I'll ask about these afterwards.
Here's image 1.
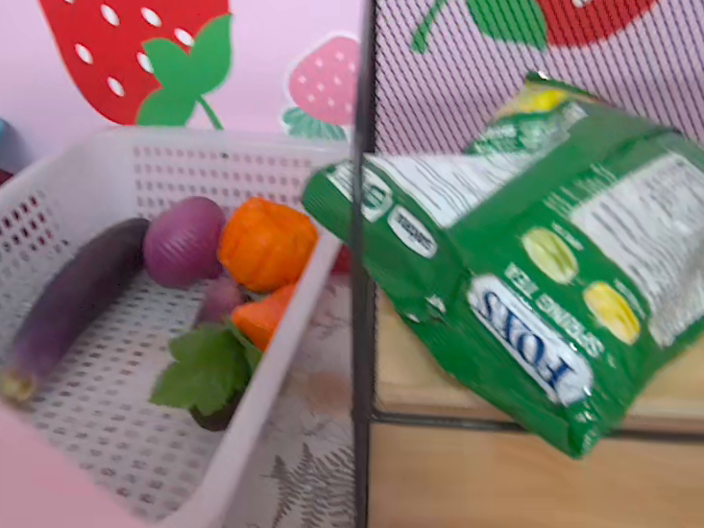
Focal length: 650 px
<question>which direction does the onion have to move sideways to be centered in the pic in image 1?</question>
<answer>right</answer>
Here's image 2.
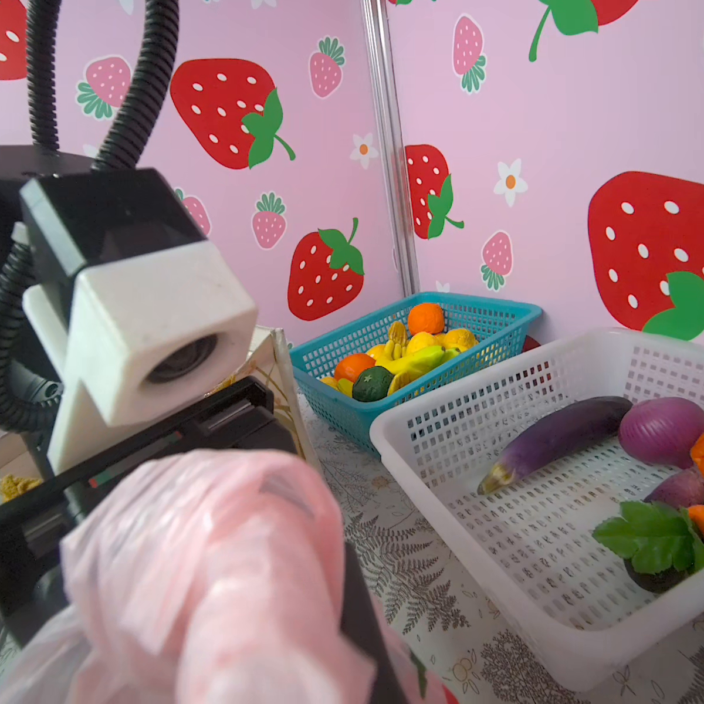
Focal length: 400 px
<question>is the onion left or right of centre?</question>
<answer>right</answer>
